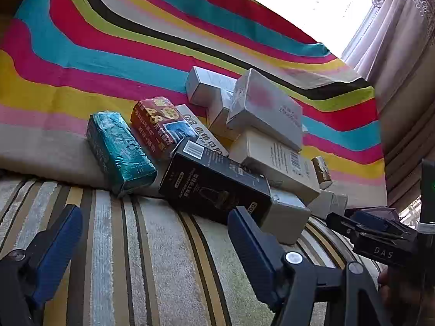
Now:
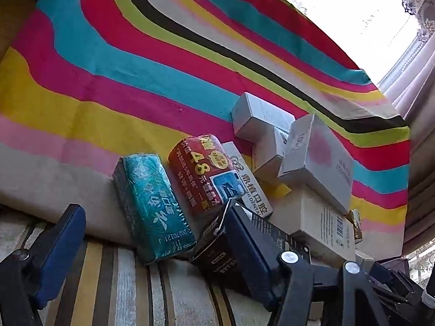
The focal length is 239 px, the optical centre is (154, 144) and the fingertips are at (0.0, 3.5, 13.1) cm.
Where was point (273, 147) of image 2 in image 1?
[220, 103]
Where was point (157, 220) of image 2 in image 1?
[122, 153]
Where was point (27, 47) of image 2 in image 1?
[11, 49]
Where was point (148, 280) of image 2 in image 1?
[121, 206]
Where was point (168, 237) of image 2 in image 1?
[132, 165]
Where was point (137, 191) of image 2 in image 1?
[105, 135]
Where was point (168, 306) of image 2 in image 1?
[140, 223]
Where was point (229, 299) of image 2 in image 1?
[197, 221]
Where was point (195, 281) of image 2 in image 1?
[164, 209]
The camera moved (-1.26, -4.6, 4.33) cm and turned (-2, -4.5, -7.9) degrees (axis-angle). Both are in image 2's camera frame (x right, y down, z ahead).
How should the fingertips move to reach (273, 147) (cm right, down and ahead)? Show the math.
Match in image 1: (220, 103)
Lens distortion: noticeable, but triangulation still works here
With the camera's turn undone = (220, 103) rotated by (2, 4.5, 7.9) degrees = (247, 104)
Shift in y = 104 - 147 = -43 px
Pixels from centre = 104 - 144 = -40 px
Depth = (focal length × move down - pixels from centre × move ahead) / shift = (239 × (-4.6) - (-40) × 4.33) / (-43) = (-1099.4 - (-173.2)) / (-43) = -926.2 / (-43) = 21.5 cm
Right of the camera ≈ 11.8 cm
Down from the camera ≈ 0.3 cm
From the fingertips = (right, down, depth) - fingertips = (11.8, 0.3, 21.5) - (0.0, 3.5, 13.1) = (11.8, -3.2, 8.4) cm
Between the fingers? no
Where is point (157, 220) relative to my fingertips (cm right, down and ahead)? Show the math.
Match in image 1: (122, 153)
Lens distortion: small
With the camera's turn undone = (122, 153) rotated by (2, 4.5, 7.9) degrees = (141, 141)
Shift in y = 141 - 220 = -79 px
Pixels from centre = 141 - 144 = -3 px
Depth = (focal length × move down - pixels from centre × move ahead) / shift = (239 × (-4.6) - (-3) × 4.33) / (-79) = (-1099.4 - (-12.99)) / (-79) = -1086.41 / (-79) = 13.8 cm
Right of the camera = (x - centre x) × depth / focal length = (157 - 154) × 13.8 / 239 = 0.2 cm
Down from the camera = (y - centre y) × depth / focal length = (220 - 144) × 13.8 / 239 = 4.4 cm
From the fingertips = (right, down, depth) - fingertips = (0.2, 4.4, 13.8) - (0.0, 3.5, 13.1) = (0.2, 0.9, 0.7) cm
Between the fingers? maybe
